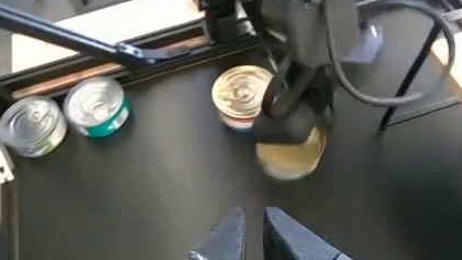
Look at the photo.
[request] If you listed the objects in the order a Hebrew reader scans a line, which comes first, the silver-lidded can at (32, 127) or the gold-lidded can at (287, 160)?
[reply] the gold-lidded can
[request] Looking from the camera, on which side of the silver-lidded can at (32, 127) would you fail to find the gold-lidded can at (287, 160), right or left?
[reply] left
